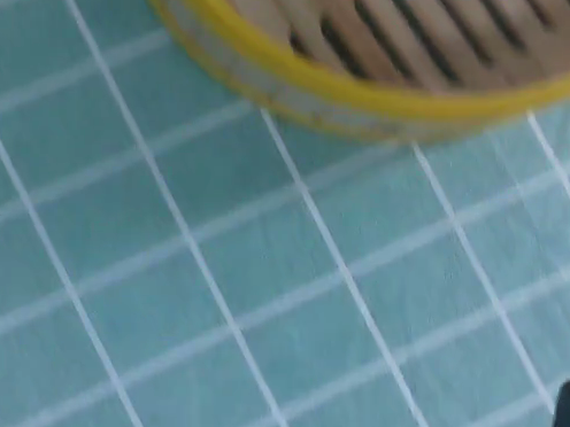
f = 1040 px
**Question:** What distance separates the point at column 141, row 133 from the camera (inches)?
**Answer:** 15.7 in

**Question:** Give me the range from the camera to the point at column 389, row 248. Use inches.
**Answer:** 16.4 in

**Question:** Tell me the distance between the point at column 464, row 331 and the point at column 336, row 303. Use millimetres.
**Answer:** 54 mm

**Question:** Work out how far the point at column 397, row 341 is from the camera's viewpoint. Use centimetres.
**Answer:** 41.2 cm

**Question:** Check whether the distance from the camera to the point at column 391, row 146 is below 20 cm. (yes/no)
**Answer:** no

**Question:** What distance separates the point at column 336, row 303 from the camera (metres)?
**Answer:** 0.408 m

